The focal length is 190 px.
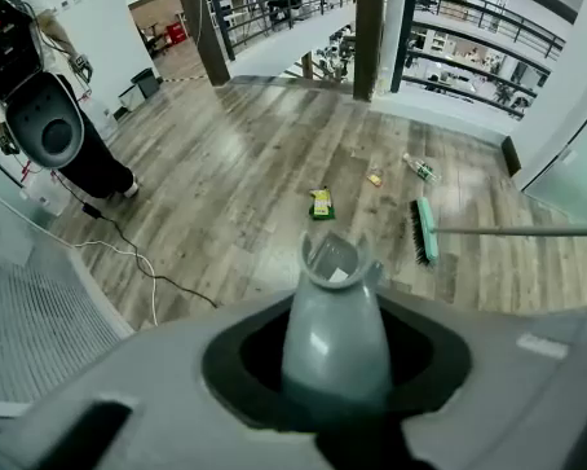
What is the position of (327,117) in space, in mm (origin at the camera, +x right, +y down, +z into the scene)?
(205, -748, 1081)

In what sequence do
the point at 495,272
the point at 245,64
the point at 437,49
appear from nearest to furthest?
the point at 495,272 → the point at 245,64 → the point at 437,49

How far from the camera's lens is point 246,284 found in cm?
79.1

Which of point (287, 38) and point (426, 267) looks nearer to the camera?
point (426, 267)

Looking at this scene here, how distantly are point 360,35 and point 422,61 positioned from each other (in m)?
5.59

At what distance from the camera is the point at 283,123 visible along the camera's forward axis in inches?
43.97

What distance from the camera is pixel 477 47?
2.12 meters

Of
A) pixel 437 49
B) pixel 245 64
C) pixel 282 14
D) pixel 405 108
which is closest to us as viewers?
pixel 405 108

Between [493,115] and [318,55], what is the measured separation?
177.43 inches

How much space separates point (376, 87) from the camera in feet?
3.12

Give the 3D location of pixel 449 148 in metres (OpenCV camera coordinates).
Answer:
(0.906, -0.476, 0.840)

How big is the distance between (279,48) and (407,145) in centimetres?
229.9

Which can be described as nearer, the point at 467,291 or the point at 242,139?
the point at 467,291

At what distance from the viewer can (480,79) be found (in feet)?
9.24

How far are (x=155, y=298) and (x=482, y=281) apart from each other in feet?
4.63

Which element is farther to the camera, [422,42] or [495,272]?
[422,42]

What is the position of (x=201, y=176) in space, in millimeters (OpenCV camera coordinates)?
(-539, -314, 1055)

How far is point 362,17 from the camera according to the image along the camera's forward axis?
1.945ft

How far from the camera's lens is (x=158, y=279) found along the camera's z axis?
0.87 m

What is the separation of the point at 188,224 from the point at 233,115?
2.830 ft

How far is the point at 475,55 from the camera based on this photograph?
2.34m

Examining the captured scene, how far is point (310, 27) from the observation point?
2.12 metres

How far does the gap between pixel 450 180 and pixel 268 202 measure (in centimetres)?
93.3
